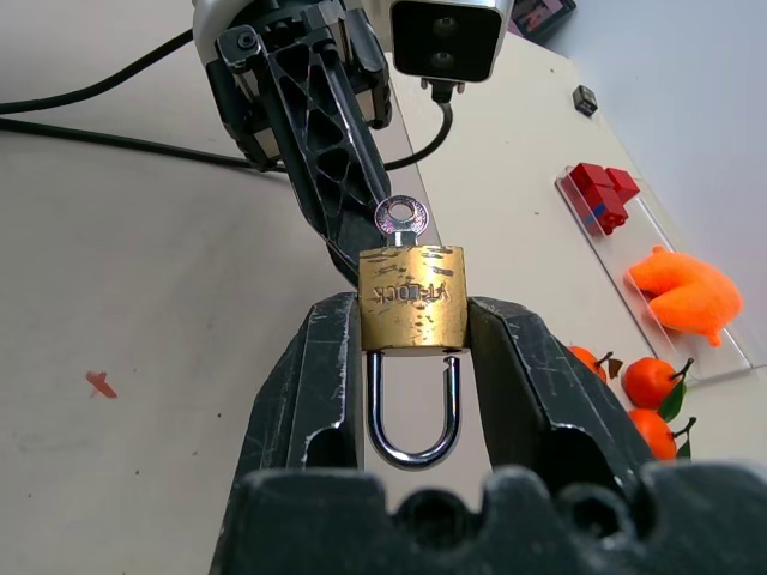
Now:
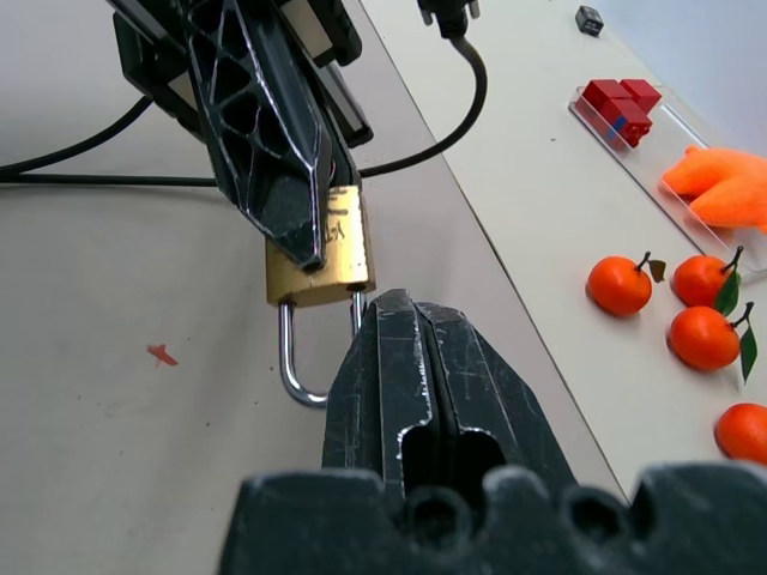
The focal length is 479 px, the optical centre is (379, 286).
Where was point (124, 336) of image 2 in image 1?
[62, 356]
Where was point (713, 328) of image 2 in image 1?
[655, 435]
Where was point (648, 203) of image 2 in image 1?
[613, 293]
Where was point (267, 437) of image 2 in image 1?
[201, 495]
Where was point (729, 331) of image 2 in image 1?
[669, 440]
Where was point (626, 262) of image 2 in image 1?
[587, 356]
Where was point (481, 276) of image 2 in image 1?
hidden
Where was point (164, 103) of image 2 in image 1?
moved
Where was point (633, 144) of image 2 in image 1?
[607, 232]
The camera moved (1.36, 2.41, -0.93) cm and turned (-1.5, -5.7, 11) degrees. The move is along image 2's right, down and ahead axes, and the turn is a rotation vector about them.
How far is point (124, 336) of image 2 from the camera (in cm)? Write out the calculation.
Same point in image 1: (62, 356)
Lens distortion: small
Without the rotation = (62, 356) rotated by (1.5, 5.7, -11) degrees = (144, 391)
Shift in y = 391 - 336 = 55 px
Pixels from centre = 391 - 286 = 105 px
Depth = (focal length * move down - pixels from centre * move ahead) / shift = (479 * 2.41 - 105 * (-0.93)) / 55 = (1154.39 - (-97.65)) / 55 = 1252.04 / 55 = 22.8 cm
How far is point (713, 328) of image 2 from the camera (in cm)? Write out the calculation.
Same point in image 1: (655, 435)
Lens distortion: small
Without the rotation = (655, 435) rotated by (1.5, 5.7, -11) degrees = (745, 368)
Shift in y = 368 - 328 = 40 px
Pixels from centre = 368 - 286 = 82 px
Depth = (focal length * move down - pixels from centre * move ahead) / shift = (479 * 2.41 - 82 * (-0.93)) / 40 = (1154.39 - (-76.26)) / 40 = 1230.65 / 40 = 30.8 cm
